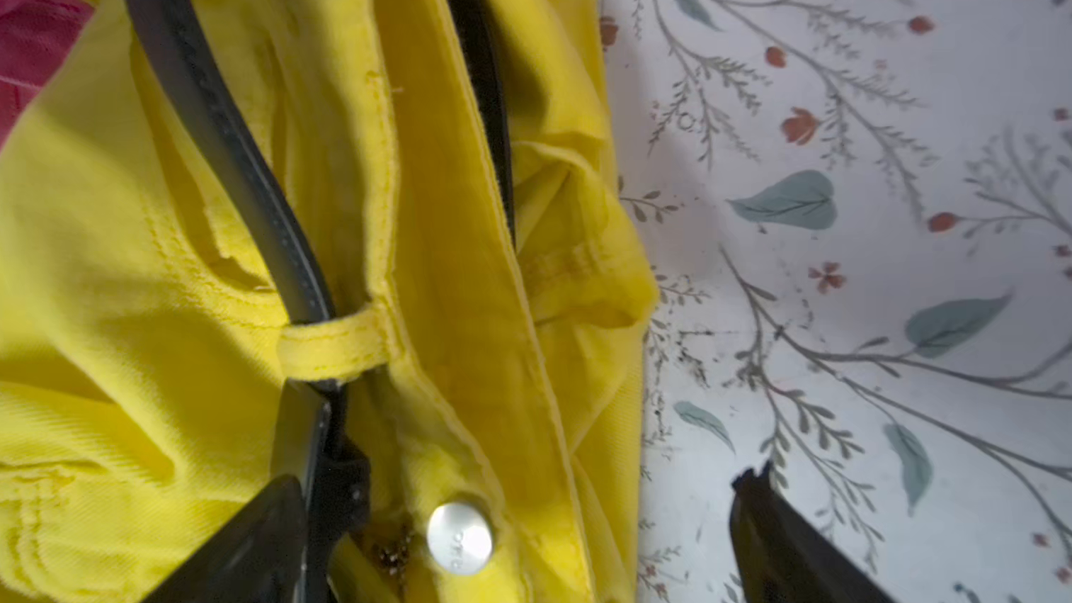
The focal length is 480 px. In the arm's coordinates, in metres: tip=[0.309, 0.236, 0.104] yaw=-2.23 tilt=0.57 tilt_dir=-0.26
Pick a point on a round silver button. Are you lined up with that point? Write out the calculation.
Round silver button: at (459, 537)
Spot straight below the gripper: (566, 418)
Gap right in the picture ≈ -0.018 m
Gap up in the picture ≈ -0.014 m
Picture right, in the arm's axes = (cos(yaw), sin(yaw)) = (cos(-2.23), sin(-2.23)) = (-0.612, -0.790)
Picture up, in the arm's axes = (-sin(yaw), cos(yaw)) = (0.790, -0.612)
Move = gap right · picture right + gap up · picture up = -0.018 · (-0.612, -0.790) + (-0.014) · (0.790, -0.612) = (0.000, 0.023) m
New position = tip + move = (0.309, 0.236) + (0.000, 0.023) = (0.309, 0.259) m
Length of the move = √(0.000² + 0.023²) = 0.023 m
Lined up (within 0.02 m)? 0.023 ≥ 0.02, so no
